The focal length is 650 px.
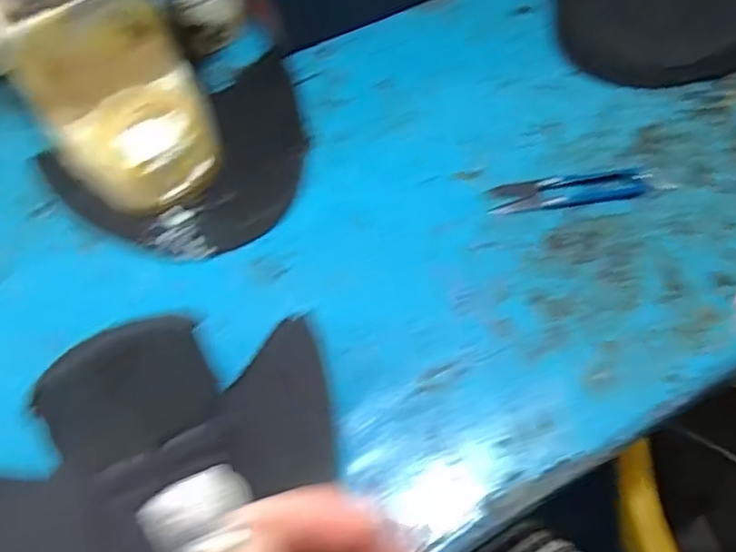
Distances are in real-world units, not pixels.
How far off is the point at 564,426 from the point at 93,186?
1.172ft

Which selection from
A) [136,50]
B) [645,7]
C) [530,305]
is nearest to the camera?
[530,305]

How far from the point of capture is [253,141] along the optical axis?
19.12 inches

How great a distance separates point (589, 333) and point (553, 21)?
0.910 ft

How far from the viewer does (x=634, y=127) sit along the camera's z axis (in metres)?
0.471

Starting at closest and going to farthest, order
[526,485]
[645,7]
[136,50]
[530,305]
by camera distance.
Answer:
[526,485] < [530,305] < [136,50] < [645,7]

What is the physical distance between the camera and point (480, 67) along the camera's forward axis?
51.3cm

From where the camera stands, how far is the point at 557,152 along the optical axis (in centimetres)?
46.5

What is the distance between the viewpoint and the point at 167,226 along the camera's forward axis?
0.453 meters

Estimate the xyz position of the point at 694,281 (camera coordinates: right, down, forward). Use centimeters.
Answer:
(20.3, 0.4, 40.6)

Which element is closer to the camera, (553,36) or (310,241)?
(310,241)

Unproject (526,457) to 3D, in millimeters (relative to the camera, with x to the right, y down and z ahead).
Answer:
(88, 100, 362)

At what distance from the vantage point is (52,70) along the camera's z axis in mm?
436

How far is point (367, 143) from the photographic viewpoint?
1.591 ft

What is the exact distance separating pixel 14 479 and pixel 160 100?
0.257 metres

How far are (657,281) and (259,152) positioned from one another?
287mm

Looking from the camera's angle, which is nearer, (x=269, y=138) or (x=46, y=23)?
(x=46, y=23)

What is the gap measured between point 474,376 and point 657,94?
265 millimetres

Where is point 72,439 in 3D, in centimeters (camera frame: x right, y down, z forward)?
(-15.3, 8.5, 33.9)

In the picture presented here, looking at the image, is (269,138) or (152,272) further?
(269,138)

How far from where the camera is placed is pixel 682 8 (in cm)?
51.7

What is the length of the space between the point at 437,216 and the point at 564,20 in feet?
0.695

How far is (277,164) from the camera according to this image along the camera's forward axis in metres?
0.477
